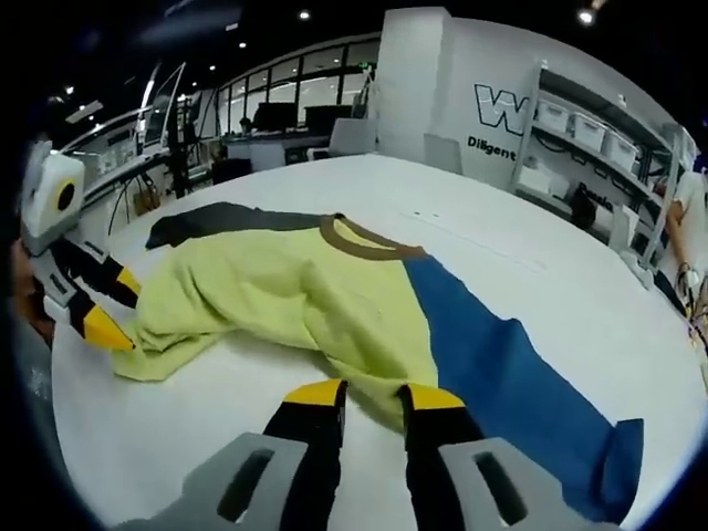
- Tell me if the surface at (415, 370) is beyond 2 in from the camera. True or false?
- True
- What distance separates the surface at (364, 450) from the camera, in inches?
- 4.0 in
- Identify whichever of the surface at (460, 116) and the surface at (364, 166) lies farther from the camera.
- The surface at (460, 116)
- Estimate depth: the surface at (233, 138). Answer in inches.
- 81.3 in
